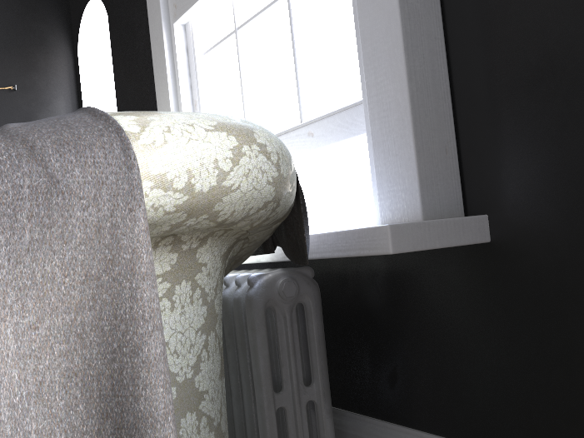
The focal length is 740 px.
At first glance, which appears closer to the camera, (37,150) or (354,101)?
(37,150)

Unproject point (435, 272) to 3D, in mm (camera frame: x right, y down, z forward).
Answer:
(383, 144, 1968)

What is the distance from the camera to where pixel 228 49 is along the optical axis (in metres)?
2.94

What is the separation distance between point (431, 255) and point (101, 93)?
12.7ft

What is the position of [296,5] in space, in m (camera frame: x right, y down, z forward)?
(0.01, -0.71, 2.45)

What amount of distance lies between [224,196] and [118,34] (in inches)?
136

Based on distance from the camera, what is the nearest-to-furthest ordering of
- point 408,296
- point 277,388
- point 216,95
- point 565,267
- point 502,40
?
point 565,267 → point 502,40 → point 408,296 → point 277,388 → point 216,95

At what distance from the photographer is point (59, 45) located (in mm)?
5269

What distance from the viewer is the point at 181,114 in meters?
1.17

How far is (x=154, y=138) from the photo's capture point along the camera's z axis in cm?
108

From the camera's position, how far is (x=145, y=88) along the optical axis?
157 inches

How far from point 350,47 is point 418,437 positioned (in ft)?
3.76

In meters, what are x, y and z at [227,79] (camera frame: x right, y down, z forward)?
(-0.26, -0.56, 2.98)

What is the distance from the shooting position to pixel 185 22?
3.23 metres

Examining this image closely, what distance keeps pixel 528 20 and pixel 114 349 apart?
1162 millimetres

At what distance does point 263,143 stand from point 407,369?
1088 mm

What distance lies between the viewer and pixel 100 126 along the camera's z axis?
3.43 ft

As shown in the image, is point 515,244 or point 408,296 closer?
point 515,244

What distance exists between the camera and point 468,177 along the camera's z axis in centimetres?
183

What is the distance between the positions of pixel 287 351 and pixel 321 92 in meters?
0.82

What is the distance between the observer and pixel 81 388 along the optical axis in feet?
3.21

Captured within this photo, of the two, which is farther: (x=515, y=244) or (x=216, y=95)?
(x=216, y=95)

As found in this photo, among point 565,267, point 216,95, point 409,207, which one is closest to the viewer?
point 565,267
